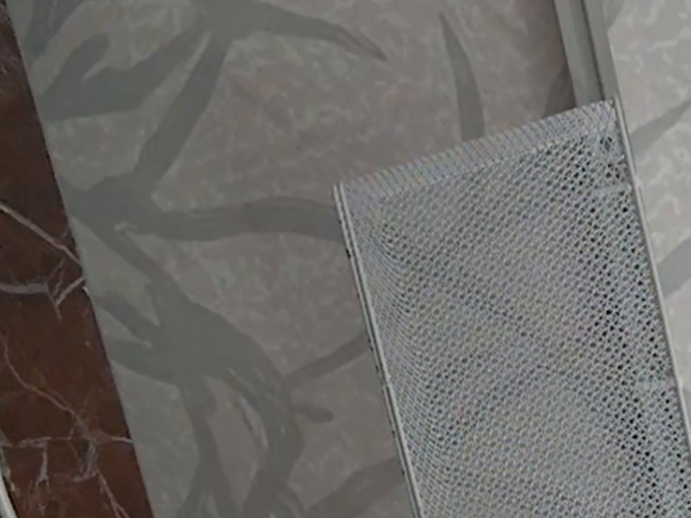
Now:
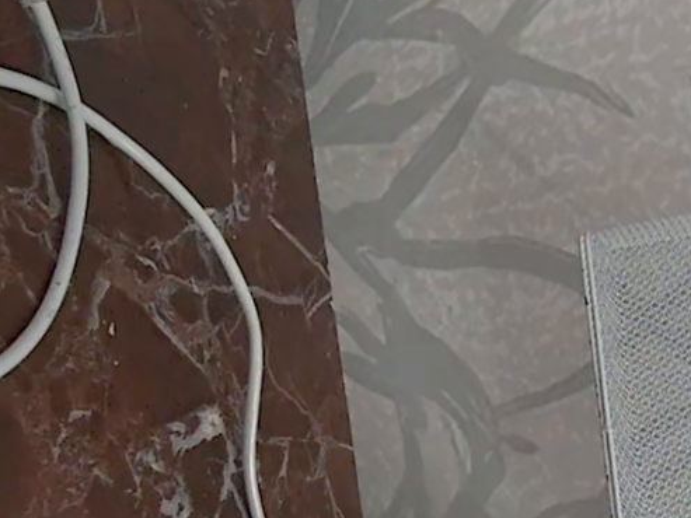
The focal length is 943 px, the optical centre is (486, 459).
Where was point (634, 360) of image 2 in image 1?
[415, 311]
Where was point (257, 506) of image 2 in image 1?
[11, 516]
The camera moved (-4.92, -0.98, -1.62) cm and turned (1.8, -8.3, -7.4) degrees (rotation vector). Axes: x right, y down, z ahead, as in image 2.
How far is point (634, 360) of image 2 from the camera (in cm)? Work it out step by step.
In image 1: (415, 311)
Lens distortion: small, but non-square pixels can throw off triangulation
Estimated depth ≈ 68.9 cm
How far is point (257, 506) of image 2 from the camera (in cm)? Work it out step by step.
In image 1: (11, 516)
Lens distortion: small
Without the rotation = (11, 516) rotated by (-1.8, 8.3, 7.4) degrees = (166, 492)
Disparity in x = 166 - 257 = -91 px
Pixels from centre = 166 - 486 = -320 px
Depth = (focal length * move right - pixels from centre * move ahead) / disparity = (943 * (-4.92) - (-320) * (-1.62)) / (-91) = (-4639.56 - 518.4) / (-91) = -5157.96 / (-91) = 56.7 cm
